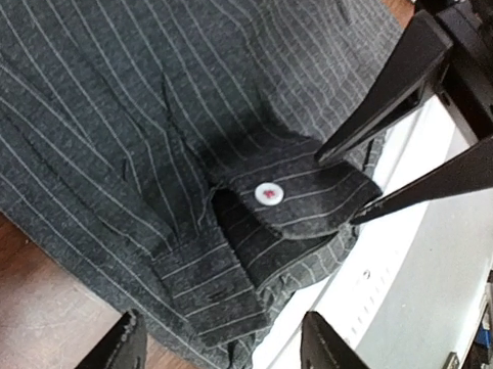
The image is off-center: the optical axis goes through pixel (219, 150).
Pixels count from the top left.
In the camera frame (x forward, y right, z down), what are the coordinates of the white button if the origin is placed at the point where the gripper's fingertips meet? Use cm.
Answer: (5.1, 2.0, -3.5)
